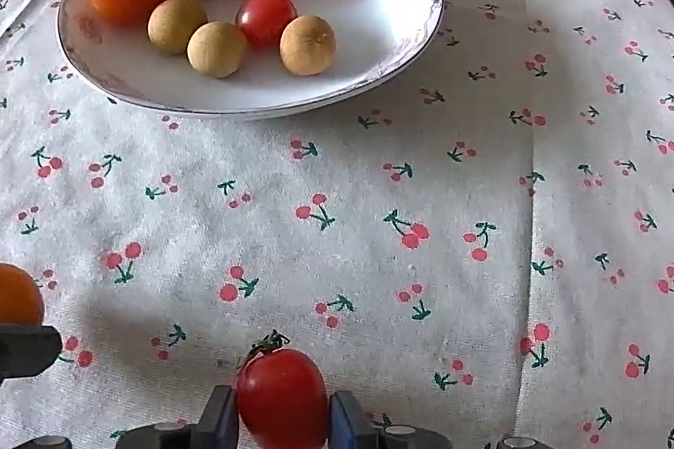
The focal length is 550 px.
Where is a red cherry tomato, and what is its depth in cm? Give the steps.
Pixel: (283, 396)
Edges: (248, 353), (320, 448)
Size in the image = sqrt((320 - 248)**2 + (448 - 353)**2) = 119 px
Actual size ~ 3.3 cm
Distance from the camera = focal length * actual size / size in the image = 550 * 3.3 / 119 = 15.3 cm
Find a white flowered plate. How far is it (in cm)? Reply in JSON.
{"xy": [393, 12], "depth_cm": 24.7}
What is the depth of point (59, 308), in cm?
20.0
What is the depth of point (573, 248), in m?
0.204
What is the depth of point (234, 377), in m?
0.187
